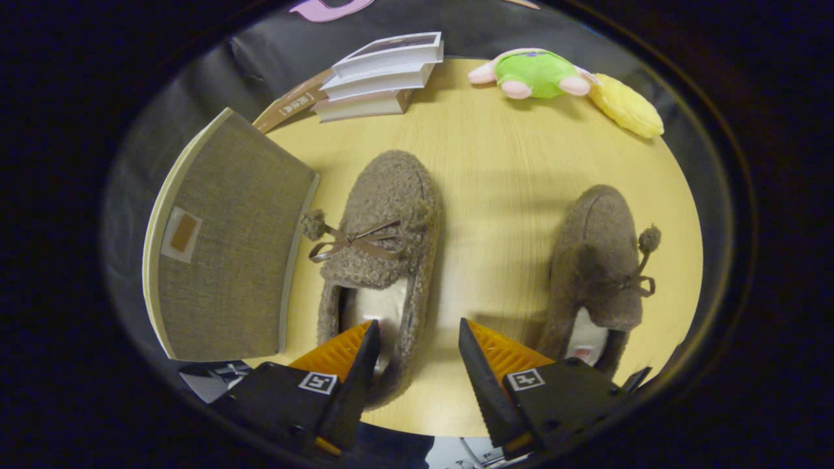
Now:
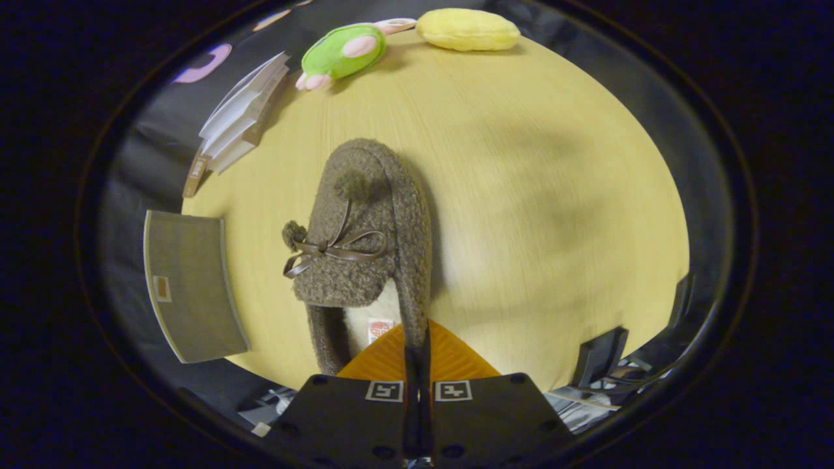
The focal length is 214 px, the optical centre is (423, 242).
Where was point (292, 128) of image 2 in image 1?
[468, 119]
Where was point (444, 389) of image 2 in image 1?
on the gripper
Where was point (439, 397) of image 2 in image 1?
on the gripper
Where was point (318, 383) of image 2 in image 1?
on the gripper
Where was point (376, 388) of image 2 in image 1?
on the gripper
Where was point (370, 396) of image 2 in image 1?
on the gripper
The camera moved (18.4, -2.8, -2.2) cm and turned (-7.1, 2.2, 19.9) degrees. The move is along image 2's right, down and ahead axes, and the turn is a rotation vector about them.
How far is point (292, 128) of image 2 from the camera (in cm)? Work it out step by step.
Match in image 1: (468, 119)
Lens distortion: too large to triangulate
Estimated depth ≈ 24.4 cm
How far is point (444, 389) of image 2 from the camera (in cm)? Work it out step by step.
Match in image 1: it moves with the camera, so can't triangulate
Estimated depth ≈ 6.1 cm
